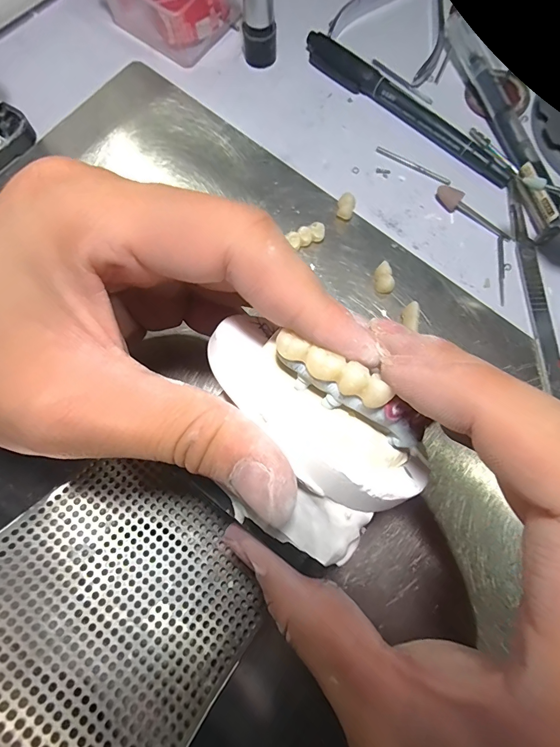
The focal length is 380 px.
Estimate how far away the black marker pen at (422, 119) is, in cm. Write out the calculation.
Opposite edges: (307, 42), (511, 179)
Real size across the view ≈ 13.7 cm
Size in the image = √((511 − 307)² + (179 − 42)²) = 246 px
Distance from the camera = focal length × real size / size in the image = 380 × 13.7 / 246 = 21.2 cm
